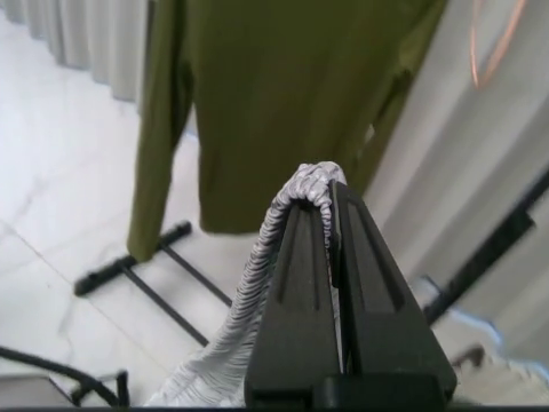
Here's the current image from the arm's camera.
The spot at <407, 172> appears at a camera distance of 118.2 centimeters.
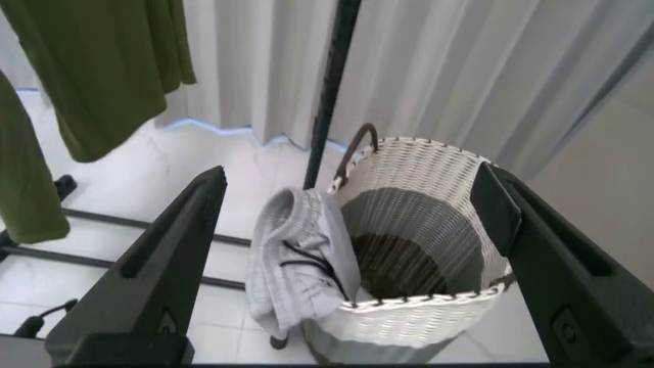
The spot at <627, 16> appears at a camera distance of 105.7 centimeters.
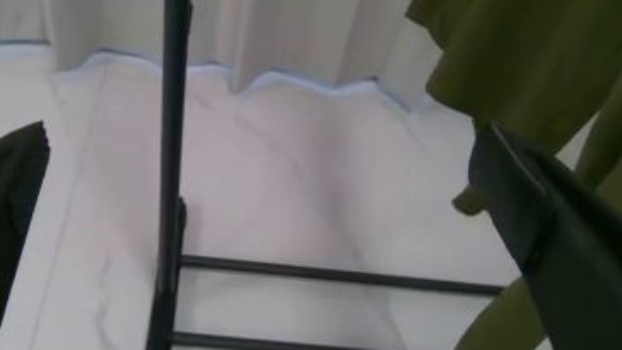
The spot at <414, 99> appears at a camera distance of 135.3 centimeters.
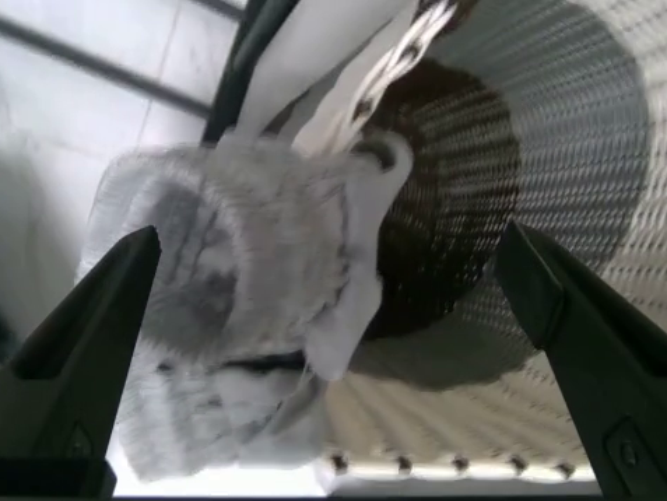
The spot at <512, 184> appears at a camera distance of 63.6 centimeters.
